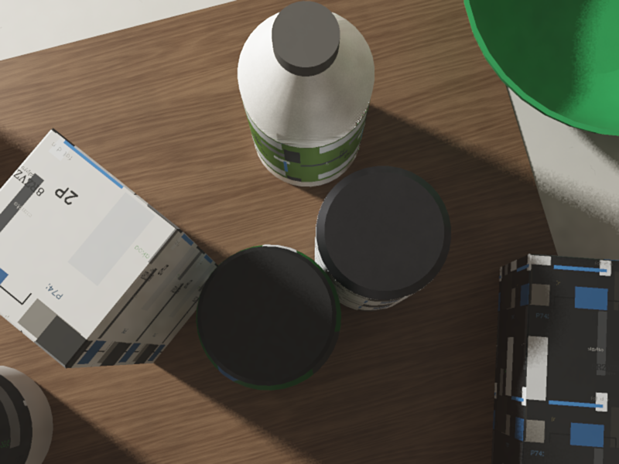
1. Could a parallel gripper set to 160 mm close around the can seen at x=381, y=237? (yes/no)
yes
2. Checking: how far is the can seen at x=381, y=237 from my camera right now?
roughly 428 mm
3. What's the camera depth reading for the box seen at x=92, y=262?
roughly 353 mm
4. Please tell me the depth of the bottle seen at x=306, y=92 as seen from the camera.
roughly 410 mm
